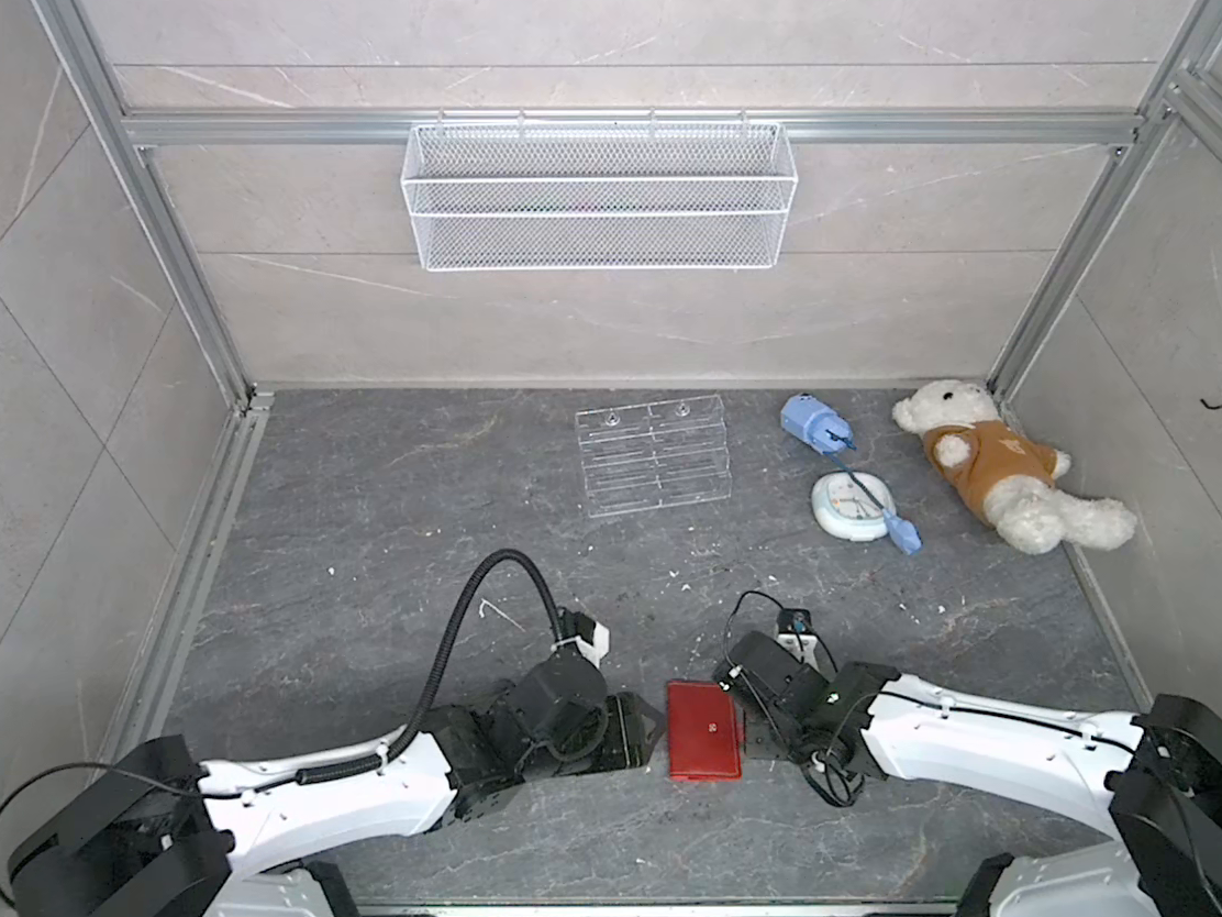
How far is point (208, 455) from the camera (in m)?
1.216
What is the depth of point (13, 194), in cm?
79.3
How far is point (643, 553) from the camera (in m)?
1.045
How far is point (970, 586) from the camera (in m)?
1.015
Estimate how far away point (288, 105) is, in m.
0.925
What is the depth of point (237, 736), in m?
0.890
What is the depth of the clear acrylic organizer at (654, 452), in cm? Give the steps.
Edge pixels: (646, 398), (661, 507)
True size ≈ 14.9 cm
Size in pixels = √((661 − 646)² + (507 − 398)²) = 110 px
Focal length ≈ 800 px
Depth = focal length × true size / size in pixels = 800 × 14.9 / 110 = 108.4 cm
